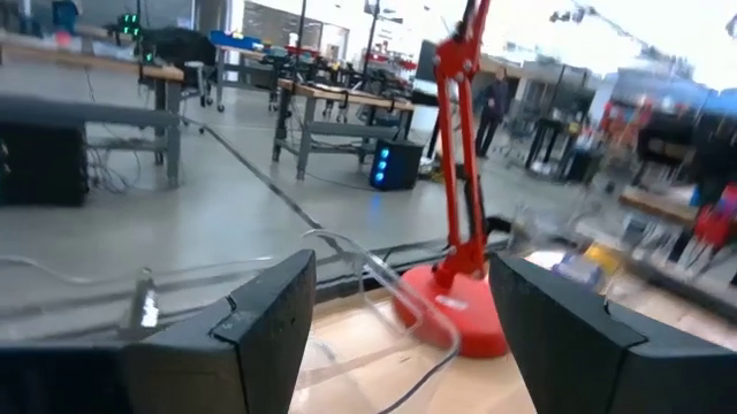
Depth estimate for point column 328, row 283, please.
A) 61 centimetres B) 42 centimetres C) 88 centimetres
B
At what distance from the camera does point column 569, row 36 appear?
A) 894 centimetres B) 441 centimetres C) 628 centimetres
B
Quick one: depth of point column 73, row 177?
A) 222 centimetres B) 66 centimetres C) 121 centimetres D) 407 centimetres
A
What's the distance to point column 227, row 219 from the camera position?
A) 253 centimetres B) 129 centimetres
A
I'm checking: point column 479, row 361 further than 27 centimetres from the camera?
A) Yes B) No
A
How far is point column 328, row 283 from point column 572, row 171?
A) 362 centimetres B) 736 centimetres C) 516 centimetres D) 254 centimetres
C
